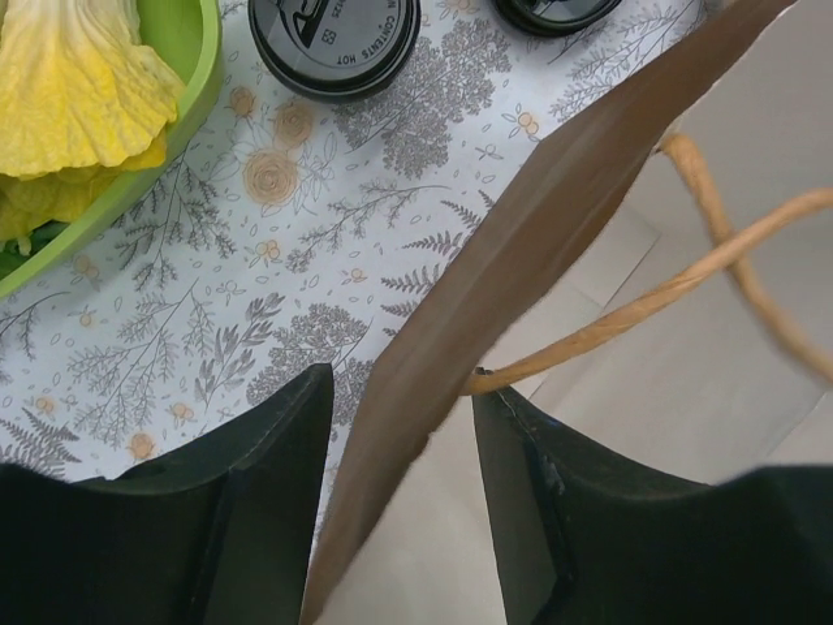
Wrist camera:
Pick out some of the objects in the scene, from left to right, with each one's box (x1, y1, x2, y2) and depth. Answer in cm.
green bowl: [0, 0, 223, 298], 35.1 cm
yellow leafy vegetable: [0, 0, 184, 178], 24.7 cm
black coffee cup lid: [249, 0, 420, 102], 26.0 cm

